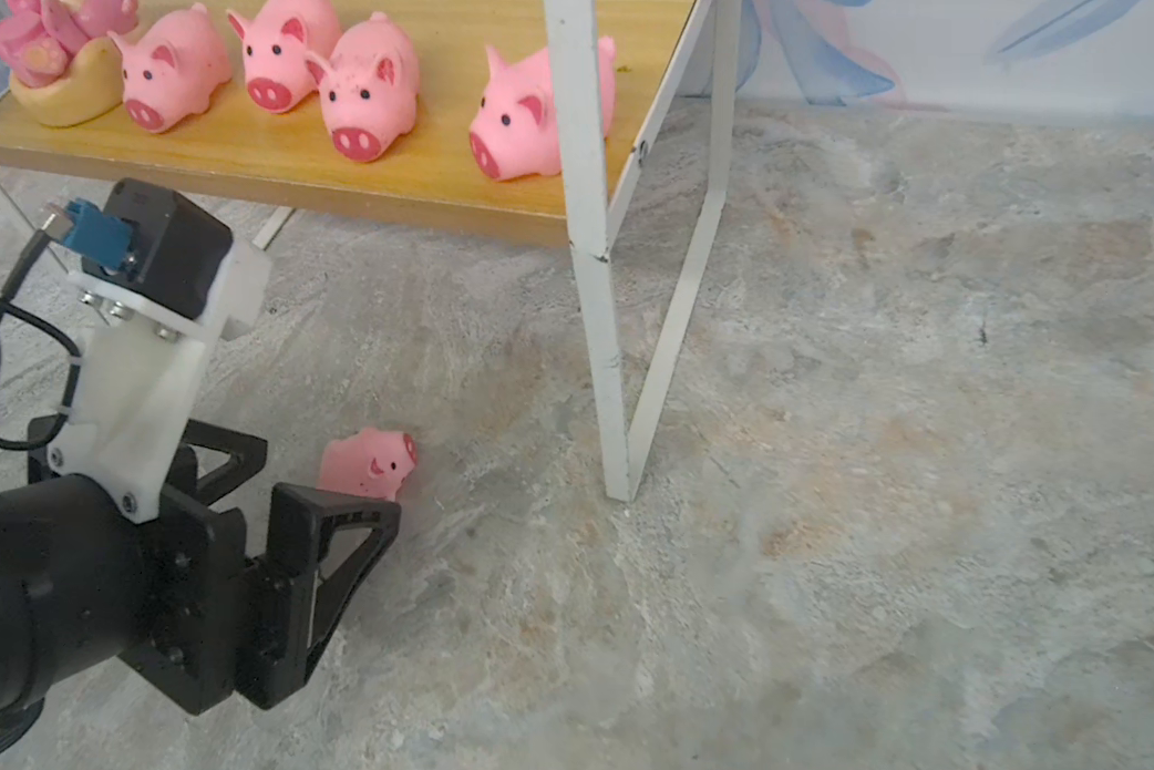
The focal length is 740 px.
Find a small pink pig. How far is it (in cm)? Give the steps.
Location: (300, 22)
Opposite edges: (245, 67), (339, 23)
Size in pixels = sqrt((339 - 245)^2 + (67 - 23)^2) = 104 px
Real size ≈ 3.7 cm
Distance from the camera = focal length * real size / size in pixels = 740 * 3.7 / 104 = 26.3 cm
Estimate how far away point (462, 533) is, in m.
0.350
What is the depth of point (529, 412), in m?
0.383
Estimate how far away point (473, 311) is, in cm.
43.0
